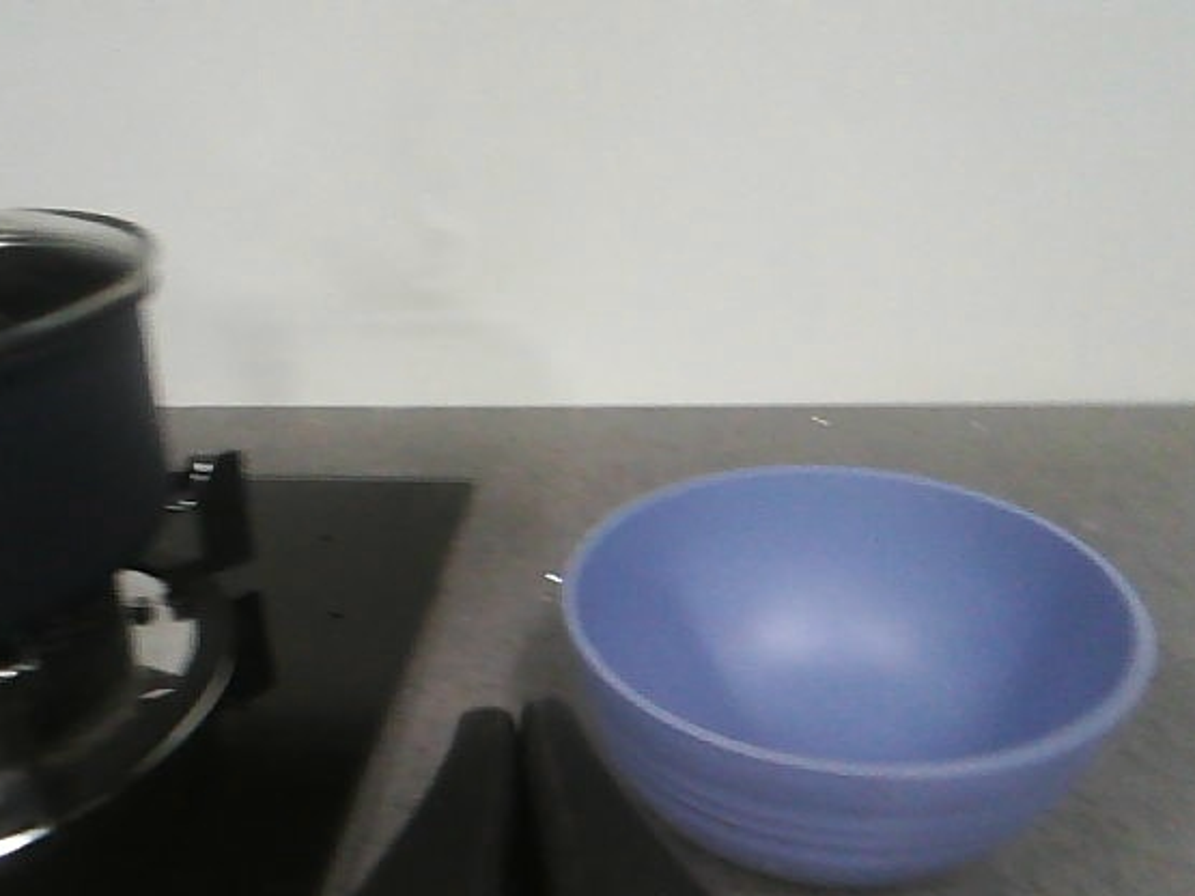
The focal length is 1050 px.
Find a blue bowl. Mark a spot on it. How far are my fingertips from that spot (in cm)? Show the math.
Where the fingertips would meet: at (531, 780), depth ≈ 11.7 cm
Blue bowl: at (853, 673), depth ≈ 34.6 cm
Forward = object depth - fingertip depth = 34.6 - 11.7 = 22.9 cm
Right of the fingertips ≈ 10.7 cm
Down from the fingertips ≈ 2.7 cm
Distance = sqrt(forward^2 + right^2 + down^2) = sqrt(22.9^2 + 10.7^2 + 2.7^2) = 25.4 cm
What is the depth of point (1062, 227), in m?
0.556
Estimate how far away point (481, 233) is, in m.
0.566
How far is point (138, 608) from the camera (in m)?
0.398
